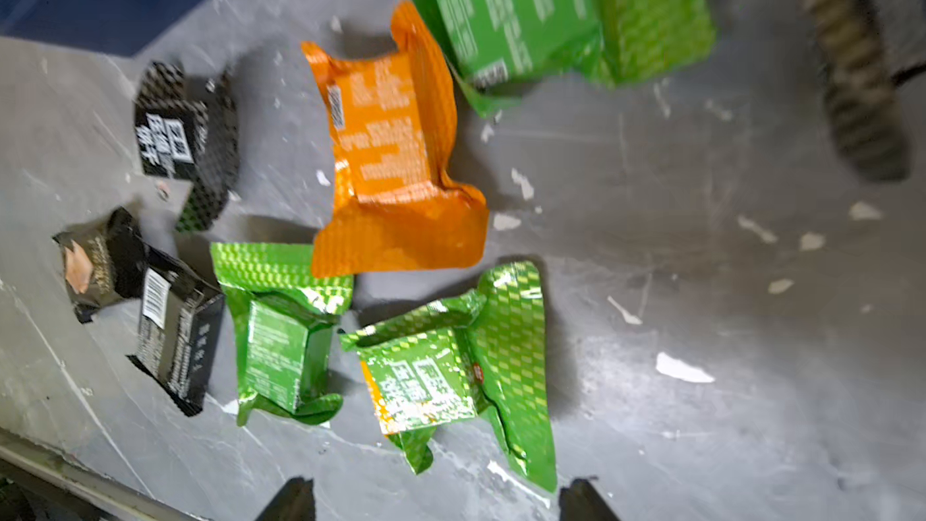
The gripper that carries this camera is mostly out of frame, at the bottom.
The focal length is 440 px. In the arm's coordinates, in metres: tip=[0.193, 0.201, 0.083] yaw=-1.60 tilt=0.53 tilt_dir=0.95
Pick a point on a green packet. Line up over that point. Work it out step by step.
Green packet: at (457, 373)
Spot straight below the gripper: (508, 379)
Error right in the image ~ -0.018 m
Error up in the image ~ -0.001 m
Image right, in the arm's axes = (cos(yaw), sin(yaw)) = (cos(-1.60), sin(-1.60)) = (-0.029, -1.000)
Image up, in the arm's axes = (-sin(yaw), cos(yaw)) = (1.000, -0.029)
Move = error right * image right + error up * image up = -0.018 * (-0.029, -1.000) + (-0.001) * (1.000, -0.029) = (0.000, 0.018) m
Target = tip + move = (0.193, 0.201) + (0.000, 0.018) = (0.193, 0.219) m
Distance to move = sqrt(0.000**2 + 0.018**2) = 0.018 m
Lined up already (within 0.02 m)? 0.018 < 0.02, so yes
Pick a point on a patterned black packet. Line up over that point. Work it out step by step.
Patterned black packet: at (180, 139)
Spot straight below the gripper: (508, 379)
Error right in the image ~ -0.146 m
Error up in the image ~ 0.075 m
Image right, in the arm's axes = (cos(yaw), sin(yaw)) = (cos(-1.60), sin(-1.60)) = (-0.029, -1.000)
Image up, in the arm's axes = (-sin(yaw), cos(yaw)) = (1.000, -0.029)
Move = error right * image right + error up * image up = -0.146 * (-0.029, -1.000) + 0.075 * (1.000, -0.029) = (0.079, 0.144) m
Target = tip + move = (0.193, 0.201) + (0.079, 0.144) = (0.272, 0.345) m
Distance to move = sqrt(0.079**2 + 0.144**2) = 0.164 m
Lined up already (within 0.02 m)? 0.164 >= 0.02, so no
